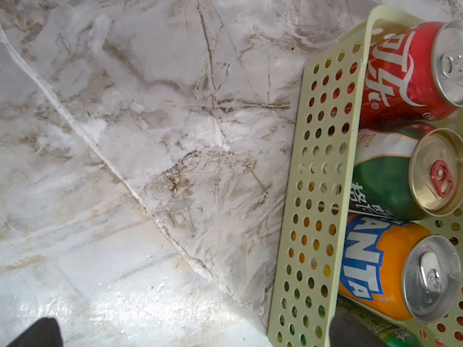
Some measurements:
What is the forward (approach-axis) distance from the jaw tips to the red can at <427, 65> in centimetres? Reply in plain English.
Answer: Still 12.5 centimetres.
how much left or right till im lined up with the orange can at <402, 267>
[centimetres] Reply in plain English.
Answer: 13.0 centimetres to the right, roughly.
For alignment with the red can at <427, 65>, is a rightward move of the end effector required? Yes or no?
Answer: Yes
The orange can at <402, 267>: how far in front of the fingers, along the direction the hand points in centimetres? Reply in plain English.
Answer: Around 6.8 centimetres to go.
